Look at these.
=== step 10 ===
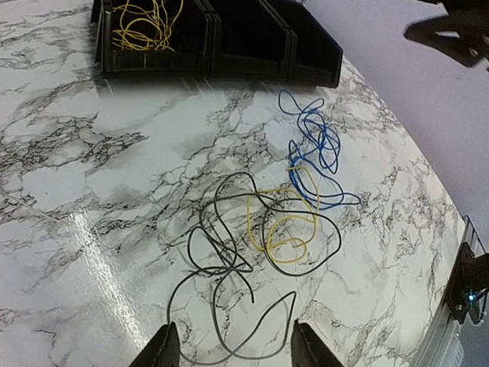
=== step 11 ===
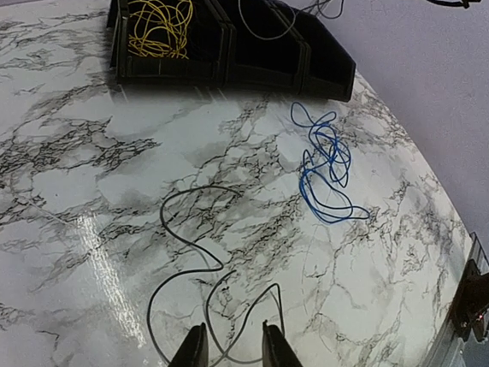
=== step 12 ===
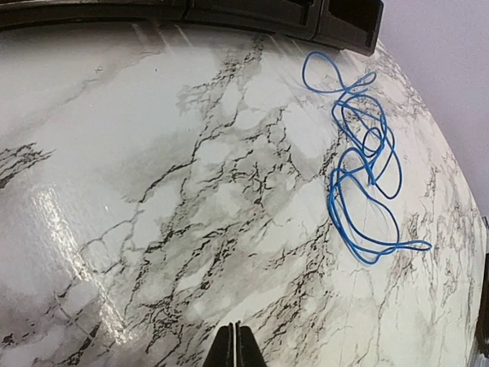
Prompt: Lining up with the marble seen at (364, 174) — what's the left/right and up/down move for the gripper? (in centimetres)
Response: 11 centimeters right; 1 centimeter up.

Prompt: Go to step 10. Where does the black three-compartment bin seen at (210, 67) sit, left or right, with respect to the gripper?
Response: Left.

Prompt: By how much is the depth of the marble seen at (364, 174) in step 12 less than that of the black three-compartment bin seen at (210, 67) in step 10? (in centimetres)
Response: 9 centimeters.

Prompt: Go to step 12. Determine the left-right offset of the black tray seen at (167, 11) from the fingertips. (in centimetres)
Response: 4 centimeters left.

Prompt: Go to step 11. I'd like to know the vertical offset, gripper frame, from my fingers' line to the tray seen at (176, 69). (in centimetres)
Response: 8 centimeters up.

